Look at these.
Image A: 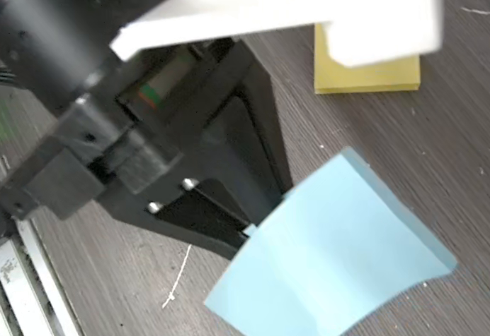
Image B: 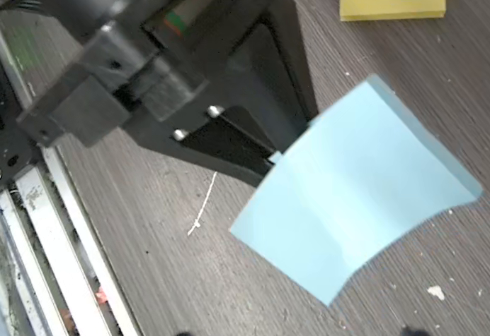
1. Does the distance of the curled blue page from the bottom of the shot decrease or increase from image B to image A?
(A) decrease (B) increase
A
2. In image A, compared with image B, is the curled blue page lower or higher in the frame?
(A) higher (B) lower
B
